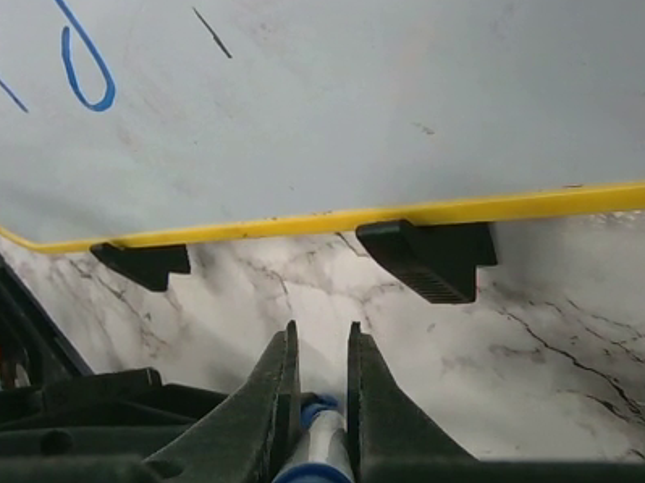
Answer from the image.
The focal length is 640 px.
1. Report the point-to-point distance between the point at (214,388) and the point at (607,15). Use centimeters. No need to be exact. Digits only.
24
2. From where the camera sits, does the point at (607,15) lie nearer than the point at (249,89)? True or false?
True.
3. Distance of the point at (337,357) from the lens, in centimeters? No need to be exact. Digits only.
21
